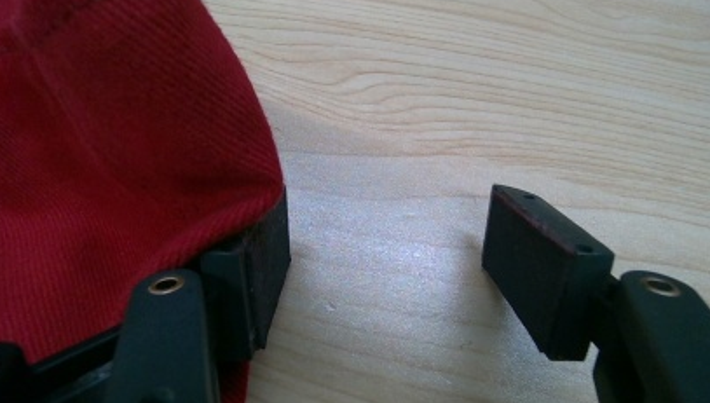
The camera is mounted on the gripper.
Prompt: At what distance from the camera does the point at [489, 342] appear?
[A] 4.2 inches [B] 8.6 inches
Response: A

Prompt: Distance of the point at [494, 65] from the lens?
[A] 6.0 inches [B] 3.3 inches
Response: A

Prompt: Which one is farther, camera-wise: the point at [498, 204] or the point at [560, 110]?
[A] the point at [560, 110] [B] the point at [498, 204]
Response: A

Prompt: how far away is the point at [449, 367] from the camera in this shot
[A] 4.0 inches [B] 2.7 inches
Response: A

